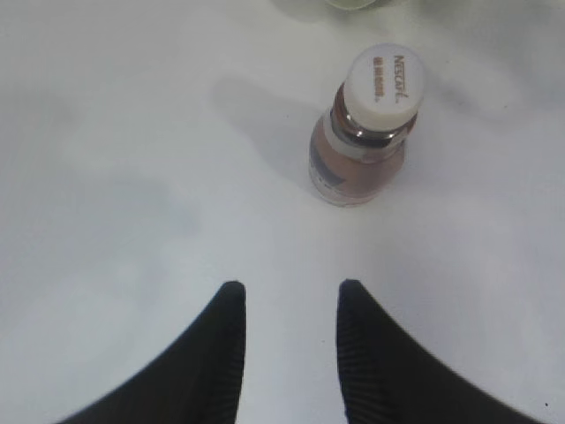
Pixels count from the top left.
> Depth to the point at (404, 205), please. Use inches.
Approximately 12.9 in.
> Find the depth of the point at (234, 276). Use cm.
The point at (234, 276) sits about 32.5 cm away.
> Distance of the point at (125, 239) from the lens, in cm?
Maybe 33.3 cm.
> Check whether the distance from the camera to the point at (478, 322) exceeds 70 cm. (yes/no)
No
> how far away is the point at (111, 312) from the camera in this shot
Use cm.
It's roughly 32.5 cm from the lens.
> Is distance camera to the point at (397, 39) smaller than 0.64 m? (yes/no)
Yes
